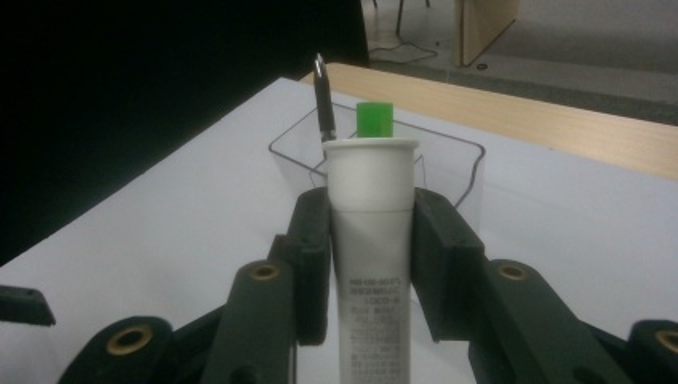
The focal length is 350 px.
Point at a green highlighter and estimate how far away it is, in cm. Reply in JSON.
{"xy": [373, 119], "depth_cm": 22.1}
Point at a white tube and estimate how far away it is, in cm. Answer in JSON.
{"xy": [370, 240], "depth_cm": 7.6}
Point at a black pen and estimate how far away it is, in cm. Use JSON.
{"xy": [322, 96], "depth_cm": 24.9}
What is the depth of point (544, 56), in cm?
161.0
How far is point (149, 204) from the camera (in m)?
0.400
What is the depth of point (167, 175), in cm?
43.2
